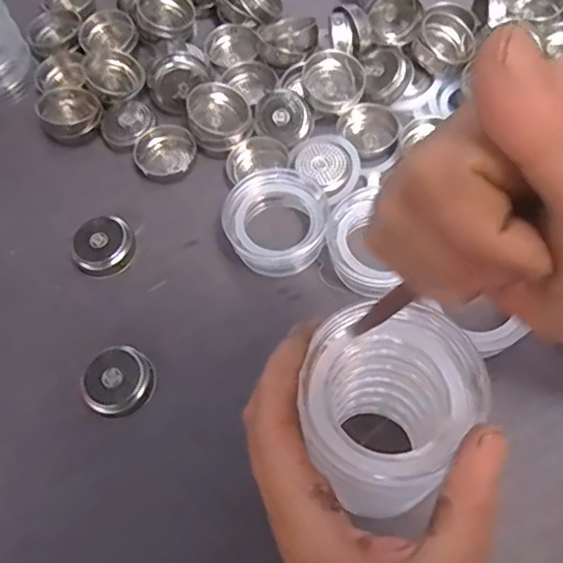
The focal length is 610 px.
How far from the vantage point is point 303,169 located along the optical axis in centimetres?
43.9

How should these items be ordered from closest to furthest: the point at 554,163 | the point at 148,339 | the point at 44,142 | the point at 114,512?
the point at 554,163 → the point at 114,512 → the point at 148,339 → the point at 44,142

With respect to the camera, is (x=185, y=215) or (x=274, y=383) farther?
(x=185, y=215)

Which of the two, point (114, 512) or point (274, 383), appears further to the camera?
point (114, 512)

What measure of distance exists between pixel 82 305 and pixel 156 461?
0.118m

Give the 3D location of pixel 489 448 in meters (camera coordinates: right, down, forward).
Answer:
(0.069, 0.056, 0.202)

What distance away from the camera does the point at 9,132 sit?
0.492 meters

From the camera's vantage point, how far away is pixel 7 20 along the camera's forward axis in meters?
0.477

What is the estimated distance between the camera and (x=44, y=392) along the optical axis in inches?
15.10

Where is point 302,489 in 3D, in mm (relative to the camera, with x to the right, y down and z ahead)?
(7, 70, 206)

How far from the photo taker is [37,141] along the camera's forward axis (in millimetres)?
479

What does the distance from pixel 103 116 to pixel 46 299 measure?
0.156 meters

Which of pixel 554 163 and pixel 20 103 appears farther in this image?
pixel 20 103

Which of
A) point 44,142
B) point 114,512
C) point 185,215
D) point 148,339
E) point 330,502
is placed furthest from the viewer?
point 44,142

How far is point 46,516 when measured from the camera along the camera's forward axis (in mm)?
349

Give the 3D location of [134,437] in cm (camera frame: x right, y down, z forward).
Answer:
(-8.7, 9.3, 36.4)

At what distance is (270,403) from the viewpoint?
0.214 metres

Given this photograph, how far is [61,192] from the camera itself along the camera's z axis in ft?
1.475

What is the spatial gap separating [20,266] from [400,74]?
30.7 cm

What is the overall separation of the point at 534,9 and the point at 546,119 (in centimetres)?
43.0

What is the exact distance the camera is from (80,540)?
34.0 cm

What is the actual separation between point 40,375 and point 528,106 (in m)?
0.350

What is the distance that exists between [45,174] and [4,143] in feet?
0.191
